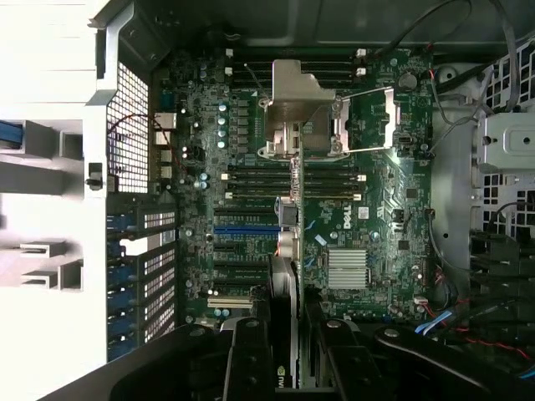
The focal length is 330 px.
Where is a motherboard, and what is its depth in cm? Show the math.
Position in the image: (326, 191)
Endpoints: (169, 190), (429, 181)
Size in the image = sqrt((429 - 169)^2 + (190 - 181)^2) = 260 px
Physical size: about 29.4 cm
Distance = focal length * physical size / size in the image = 330 * 29.4 / 260 = 37.3 cm
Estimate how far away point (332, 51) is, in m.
0.365
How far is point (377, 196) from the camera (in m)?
0.367
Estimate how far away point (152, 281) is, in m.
0.303
